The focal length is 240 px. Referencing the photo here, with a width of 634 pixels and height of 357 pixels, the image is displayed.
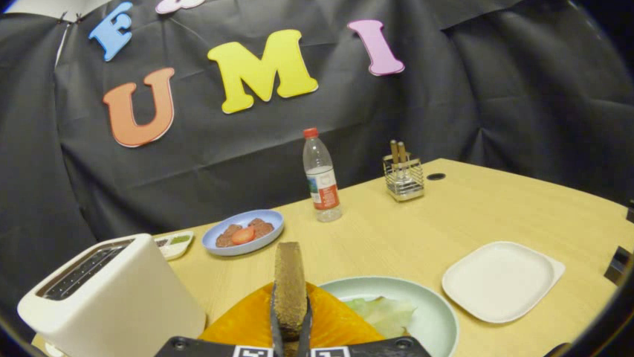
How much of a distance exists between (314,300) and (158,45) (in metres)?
1.05

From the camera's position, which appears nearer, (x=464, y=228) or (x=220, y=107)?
(x=464, y=228)

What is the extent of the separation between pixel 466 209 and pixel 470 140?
70.1cm

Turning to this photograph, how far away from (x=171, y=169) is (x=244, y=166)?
27.1 centimetres

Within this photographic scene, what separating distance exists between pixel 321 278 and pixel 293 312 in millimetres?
265

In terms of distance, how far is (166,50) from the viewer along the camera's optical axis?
0.65 metres

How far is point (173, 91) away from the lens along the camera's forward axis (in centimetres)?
69.8

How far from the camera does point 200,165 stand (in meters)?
0.76

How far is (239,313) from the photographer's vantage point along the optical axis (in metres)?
0.09

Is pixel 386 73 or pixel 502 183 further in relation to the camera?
pixel 386 73

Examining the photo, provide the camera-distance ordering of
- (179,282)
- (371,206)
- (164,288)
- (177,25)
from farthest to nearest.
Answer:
1. (177,25)
2. (371,206)
3. (179,282)
4. (164,288)

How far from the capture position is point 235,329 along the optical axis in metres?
0.08

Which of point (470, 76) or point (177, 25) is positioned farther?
point (470, 76)

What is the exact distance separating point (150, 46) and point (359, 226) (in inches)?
40.97

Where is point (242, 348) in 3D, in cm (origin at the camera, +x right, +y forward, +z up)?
(-2.4, 6.0, -6.9)

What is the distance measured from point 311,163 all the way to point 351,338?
18.08 inches

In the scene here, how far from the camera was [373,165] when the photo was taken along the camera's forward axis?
915 mm

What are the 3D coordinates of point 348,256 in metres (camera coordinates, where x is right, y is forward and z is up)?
(0.054, 0.380, -0.150)

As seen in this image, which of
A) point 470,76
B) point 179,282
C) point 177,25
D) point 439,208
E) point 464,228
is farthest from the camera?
point 470,76

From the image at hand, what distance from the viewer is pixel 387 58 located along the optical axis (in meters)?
0.83

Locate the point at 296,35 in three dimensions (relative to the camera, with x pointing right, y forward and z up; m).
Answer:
(-0.069, 0.763, 0.633)

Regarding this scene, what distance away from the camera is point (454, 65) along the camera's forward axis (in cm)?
83.6

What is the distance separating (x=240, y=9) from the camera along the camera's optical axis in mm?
684
